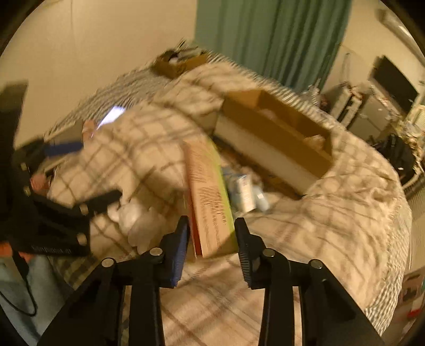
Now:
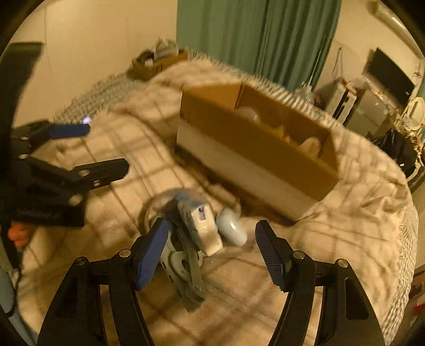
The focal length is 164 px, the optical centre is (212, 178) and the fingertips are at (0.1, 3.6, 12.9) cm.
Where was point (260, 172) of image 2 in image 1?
[279, 157]
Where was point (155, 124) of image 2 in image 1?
[197, 118]
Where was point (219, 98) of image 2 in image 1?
[247, 101]
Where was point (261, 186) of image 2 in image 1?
[279, 168]
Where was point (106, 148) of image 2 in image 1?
[160, 133]
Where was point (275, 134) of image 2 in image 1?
[289, 130]
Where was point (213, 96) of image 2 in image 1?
[243, 99]
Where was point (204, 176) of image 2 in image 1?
[236, 160]
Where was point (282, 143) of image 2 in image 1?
[295, 137]
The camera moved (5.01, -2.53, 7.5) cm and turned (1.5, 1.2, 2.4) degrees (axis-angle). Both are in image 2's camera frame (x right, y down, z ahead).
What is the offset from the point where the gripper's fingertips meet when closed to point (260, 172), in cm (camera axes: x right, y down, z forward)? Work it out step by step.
In image 1: (279, 157)
Lens distortion: too large to triangulate
Estimated depth ≈ 18.5 cm
Right of the camera ≈ 5.6 cm
Down from the camera ≈ -0.6 cm
From the fingertips = (right, down, depth) - fingertips = (5.6, -0.6, 18.5) - (0.1, 3.6, 12.9) = (5.5, -4.2, 5.6) cm
Would the fingertips close on that exact spot? no
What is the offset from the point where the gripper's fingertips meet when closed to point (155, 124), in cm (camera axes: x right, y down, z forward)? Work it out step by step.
In image 1: (197, 118)
Lens distortion: too large to triangulate
Estimated depth ≈ 25.6 cm
Right of the camera ≈ -9.6 cm
Down from the camera ≈ -9.1 cm
From the fingertips = (right, down, depth) - fingertips = (-9.6, -9.1, 25.6) - (0.1, 3.6, 12.9) = (-9.7, -12.7, 12.7) cm
Would the fingertips close on that exact spot? no
